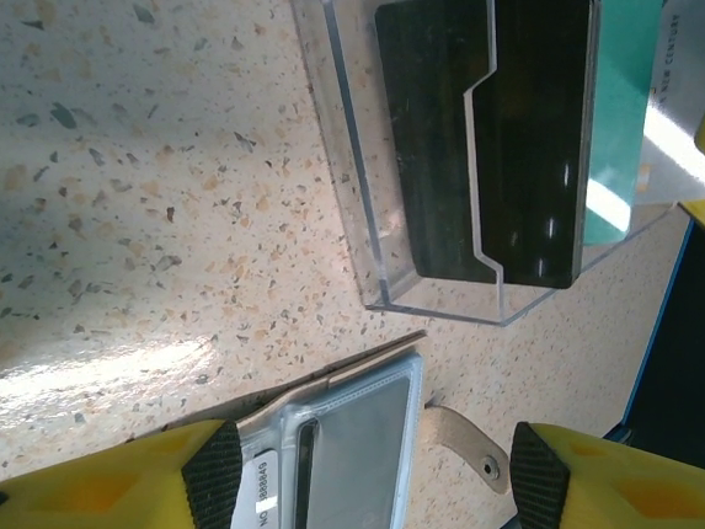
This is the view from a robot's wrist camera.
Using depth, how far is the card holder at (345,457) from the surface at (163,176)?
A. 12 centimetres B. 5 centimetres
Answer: A
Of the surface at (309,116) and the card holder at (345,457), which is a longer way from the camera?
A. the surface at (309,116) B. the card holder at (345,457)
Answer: B
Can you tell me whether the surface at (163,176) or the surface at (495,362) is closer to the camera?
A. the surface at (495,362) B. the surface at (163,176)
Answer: B
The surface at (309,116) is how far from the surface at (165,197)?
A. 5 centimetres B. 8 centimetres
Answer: A
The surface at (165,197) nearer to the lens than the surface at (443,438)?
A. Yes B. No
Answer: A
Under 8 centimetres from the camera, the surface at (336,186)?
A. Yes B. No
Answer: B
